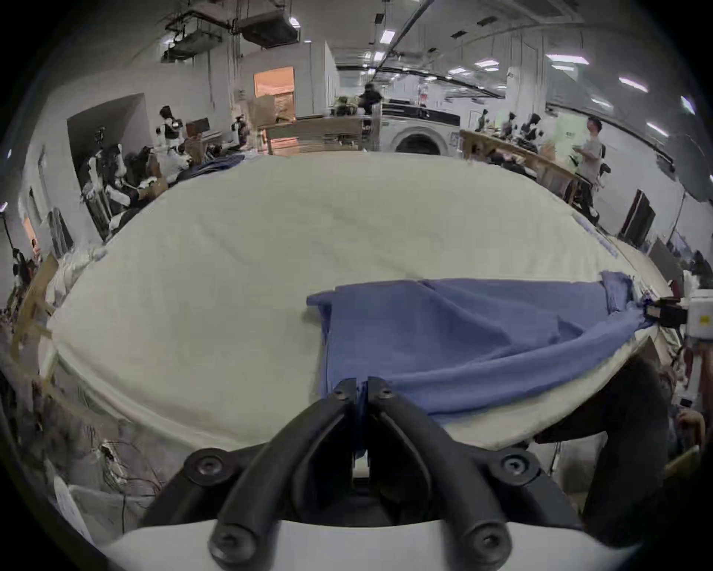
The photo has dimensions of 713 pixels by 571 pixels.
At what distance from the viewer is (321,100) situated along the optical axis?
4175 millimetres

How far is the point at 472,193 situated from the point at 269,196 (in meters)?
0.542

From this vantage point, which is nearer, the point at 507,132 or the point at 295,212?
the point at 295,212

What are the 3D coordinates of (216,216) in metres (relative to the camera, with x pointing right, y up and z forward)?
(-0.307, 0.153, 0.382)

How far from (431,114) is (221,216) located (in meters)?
1.472

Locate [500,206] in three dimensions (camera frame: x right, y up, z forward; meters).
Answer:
(0.392, 0.219, 0.468)

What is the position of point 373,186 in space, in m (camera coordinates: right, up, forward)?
(0.042, 0.249, 0.490)

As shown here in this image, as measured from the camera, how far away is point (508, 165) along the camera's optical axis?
3078 mm

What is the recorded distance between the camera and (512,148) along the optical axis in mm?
1122

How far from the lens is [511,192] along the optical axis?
59.1 cm

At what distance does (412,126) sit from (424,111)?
0.478 ft

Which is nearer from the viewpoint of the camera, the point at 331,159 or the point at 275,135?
the point at 331,159

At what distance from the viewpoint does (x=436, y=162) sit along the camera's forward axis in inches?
31.24

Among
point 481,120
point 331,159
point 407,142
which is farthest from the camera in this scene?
point 481,120

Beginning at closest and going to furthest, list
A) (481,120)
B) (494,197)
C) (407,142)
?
(494,197), (407,142), (481,120)

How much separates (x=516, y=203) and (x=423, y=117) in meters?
1.065

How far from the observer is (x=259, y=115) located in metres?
1.072

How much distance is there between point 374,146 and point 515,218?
49.89 inches

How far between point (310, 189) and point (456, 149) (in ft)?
4.617

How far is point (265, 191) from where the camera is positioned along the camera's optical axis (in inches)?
18.65

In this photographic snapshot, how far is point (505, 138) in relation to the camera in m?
3.417

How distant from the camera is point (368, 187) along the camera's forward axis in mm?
481
